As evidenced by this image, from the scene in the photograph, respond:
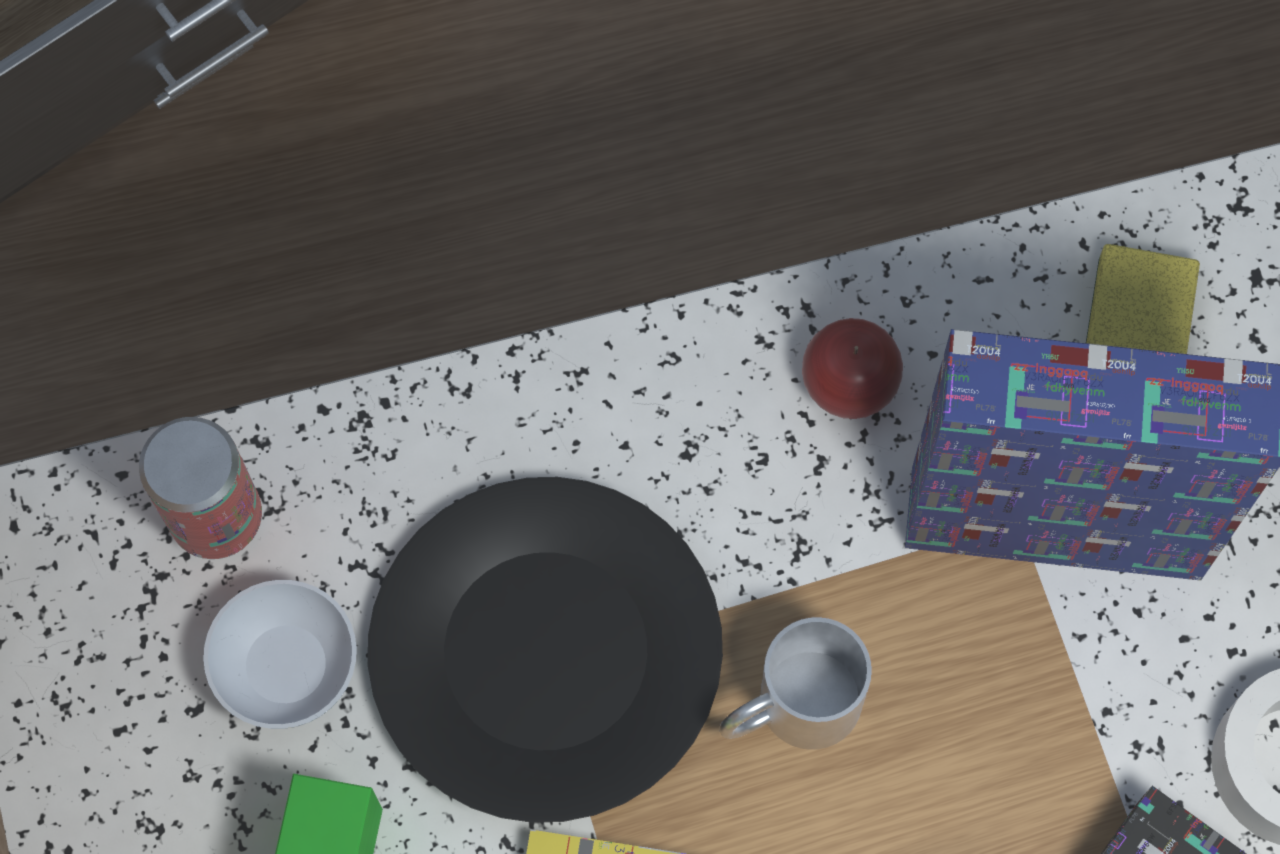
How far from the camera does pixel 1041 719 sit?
1.905 meters

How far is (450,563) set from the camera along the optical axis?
193.2cm

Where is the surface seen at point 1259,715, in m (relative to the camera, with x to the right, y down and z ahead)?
(0.411, 0.191, 1.856)

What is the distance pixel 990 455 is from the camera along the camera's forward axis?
1731 mm

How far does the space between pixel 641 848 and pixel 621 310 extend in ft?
1.282

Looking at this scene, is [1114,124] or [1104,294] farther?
[1114,124]

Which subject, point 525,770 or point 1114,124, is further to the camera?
point 1114,124

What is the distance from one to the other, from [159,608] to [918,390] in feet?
1.813

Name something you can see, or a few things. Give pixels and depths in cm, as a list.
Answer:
- plate (545, 649): 191.9 cm
- can (200, 487): 183.4 cm

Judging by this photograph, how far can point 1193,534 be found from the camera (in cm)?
183.6

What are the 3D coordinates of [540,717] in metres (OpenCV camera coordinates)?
(-0.068, 0.198, 1.904)

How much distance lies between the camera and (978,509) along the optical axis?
6.033 ft

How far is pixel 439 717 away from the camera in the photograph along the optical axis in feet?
6.229

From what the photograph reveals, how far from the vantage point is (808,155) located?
2.919m

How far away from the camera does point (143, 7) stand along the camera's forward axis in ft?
8.117

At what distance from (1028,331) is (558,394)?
33.8cm

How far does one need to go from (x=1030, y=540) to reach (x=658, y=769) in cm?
29.5
